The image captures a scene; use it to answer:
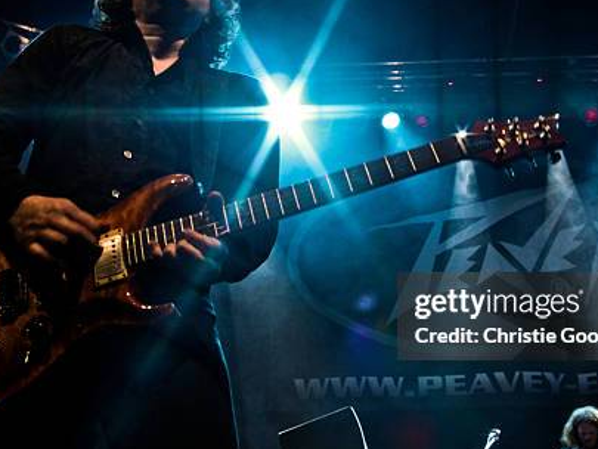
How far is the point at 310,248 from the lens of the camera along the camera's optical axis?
813cm

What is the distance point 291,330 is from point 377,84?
2804mm

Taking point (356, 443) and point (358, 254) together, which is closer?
point (356, 443)

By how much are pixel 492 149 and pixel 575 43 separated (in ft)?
19.3

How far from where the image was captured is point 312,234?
8180mm

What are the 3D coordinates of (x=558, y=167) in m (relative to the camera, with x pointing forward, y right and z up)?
(7.97, 2.84, 0.62)

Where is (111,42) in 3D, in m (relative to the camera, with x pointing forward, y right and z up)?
(2.36, -0.60, 0.58)

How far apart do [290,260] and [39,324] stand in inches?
247

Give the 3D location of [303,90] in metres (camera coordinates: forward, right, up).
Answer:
(8.00, 0.05, 1.45)

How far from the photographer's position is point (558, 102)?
7856 mm

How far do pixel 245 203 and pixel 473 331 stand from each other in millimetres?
5934

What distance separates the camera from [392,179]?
215cm

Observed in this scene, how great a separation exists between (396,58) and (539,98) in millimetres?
1653

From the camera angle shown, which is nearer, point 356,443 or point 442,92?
point 356,443

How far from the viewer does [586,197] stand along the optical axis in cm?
795

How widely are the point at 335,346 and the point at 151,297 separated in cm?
606

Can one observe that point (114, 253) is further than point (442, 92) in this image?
No

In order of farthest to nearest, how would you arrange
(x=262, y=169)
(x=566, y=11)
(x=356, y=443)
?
(x=566, y=11)
(x=356, y=443)
(x=262, y=169)

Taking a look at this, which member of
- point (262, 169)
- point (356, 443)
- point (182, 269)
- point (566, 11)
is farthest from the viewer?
point (566, 11)

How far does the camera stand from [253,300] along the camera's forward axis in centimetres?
806

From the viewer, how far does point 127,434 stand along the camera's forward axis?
1.80 m

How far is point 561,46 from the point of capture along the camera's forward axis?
24.5 ft

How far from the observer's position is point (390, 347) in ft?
25.4
